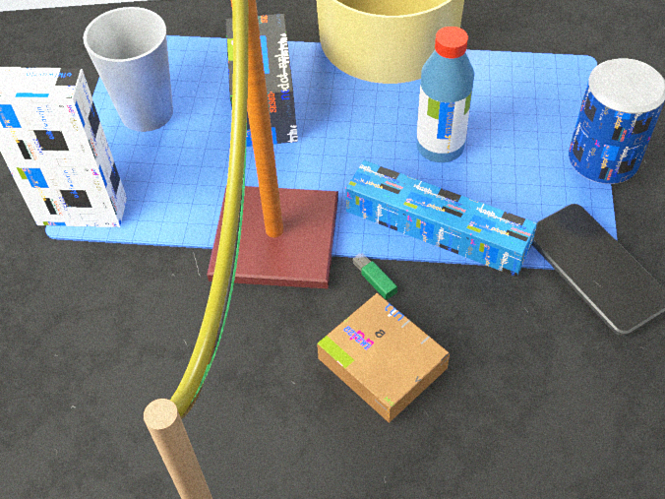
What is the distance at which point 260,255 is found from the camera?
839mm

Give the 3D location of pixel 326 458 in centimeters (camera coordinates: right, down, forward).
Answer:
(-0.5, 17.6, 73.4)

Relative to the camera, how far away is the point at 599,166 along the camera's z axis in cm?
87.6

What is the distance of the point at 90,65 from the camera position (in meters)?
1.029

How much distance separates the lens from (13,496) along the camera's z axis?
0.723 meters

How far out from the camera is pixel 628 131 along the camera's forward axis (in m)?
0.830

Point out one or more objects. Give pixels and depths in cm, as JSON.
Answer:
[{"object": "bottle", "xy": [445, 97], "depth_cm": 84.6}, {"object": "cup", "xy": [138, 76], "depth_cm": 88.5}, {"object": "box", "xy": [441, 218], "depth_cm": 82.9}]

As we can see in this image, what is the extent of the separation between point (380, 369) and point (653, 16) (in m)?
0.603

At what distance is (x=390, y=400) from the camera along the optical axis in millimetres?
732

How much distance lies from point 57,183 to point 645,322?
562 mm

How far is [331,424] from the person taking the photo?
0.752 meters

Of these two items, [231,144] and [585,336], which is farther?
[585,336]

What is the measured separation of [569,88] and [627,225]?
19.7cm

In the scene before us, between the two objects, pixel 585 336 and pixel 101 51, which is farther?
pixel 101 51

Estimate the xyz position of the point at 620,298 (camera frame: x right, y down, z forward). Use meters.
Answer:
(0.268, 0.046, 0.806)

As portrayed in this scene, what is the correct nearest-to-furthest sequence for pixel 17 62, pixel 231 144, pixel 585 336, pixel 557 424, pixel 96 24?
1. pixel 231 144
2. pixel 557 424
3. pixel 585 336
4. pixel 96 24
5. pixel 17 62

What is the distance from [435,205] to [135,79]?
0.328 m

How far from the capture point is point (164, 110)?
949mm
